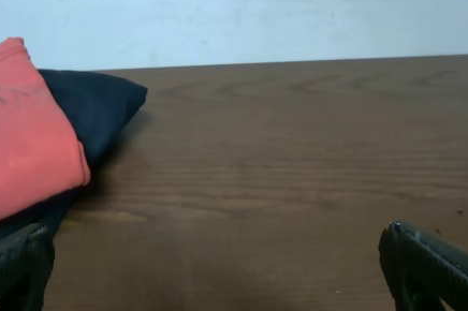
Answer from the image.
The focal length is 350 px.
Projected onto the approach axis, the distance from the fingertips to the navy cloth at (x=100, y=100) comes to 261 mm.
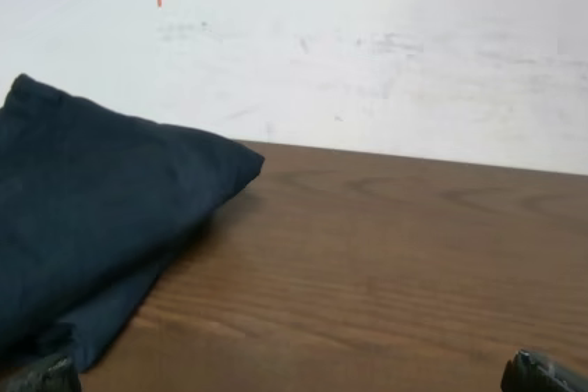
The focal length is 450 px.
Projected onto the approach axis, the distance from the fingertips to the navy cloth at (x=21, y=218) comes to 175 mm.
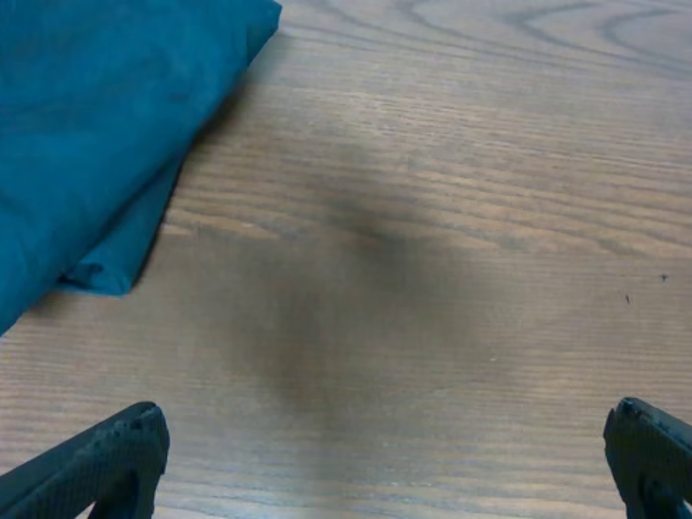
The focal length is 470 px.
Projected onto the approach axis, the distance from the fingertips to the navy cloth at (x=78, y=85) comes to 217 mm.
